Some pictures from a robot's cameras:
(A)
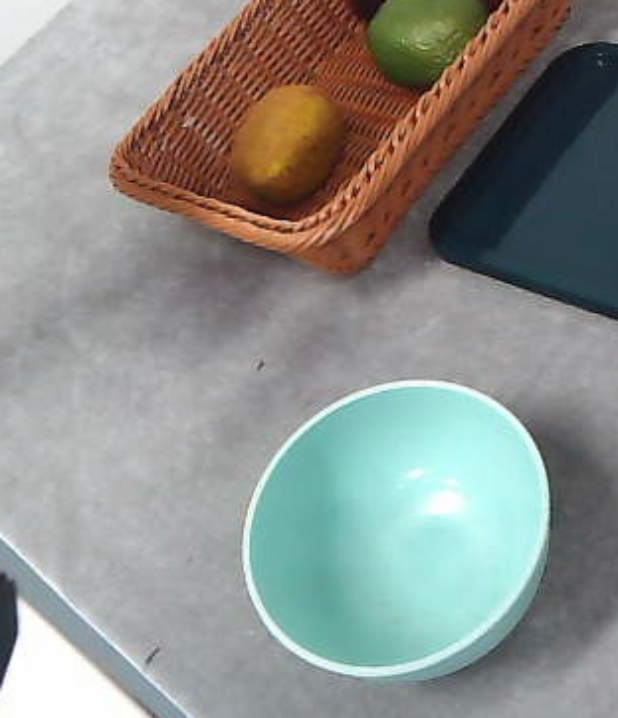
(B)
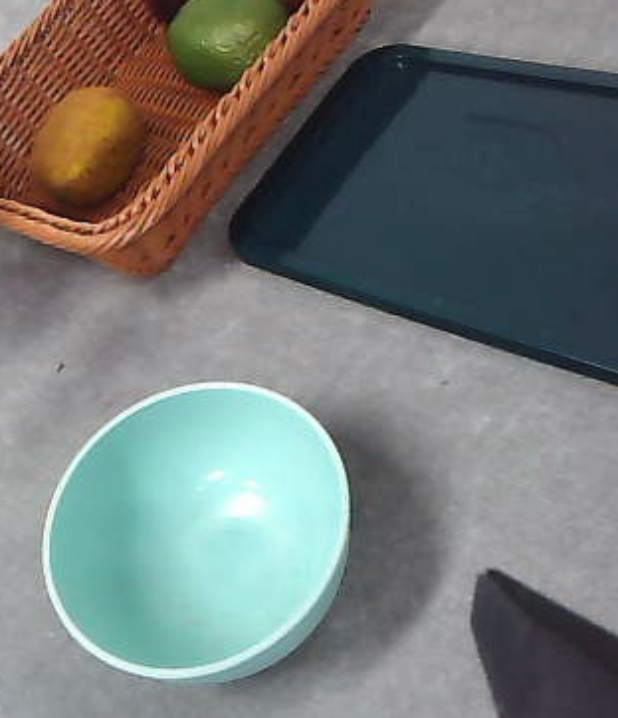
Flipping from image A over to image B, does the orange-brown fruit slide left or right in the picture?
Left

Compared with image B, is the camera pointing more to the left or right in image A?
Left

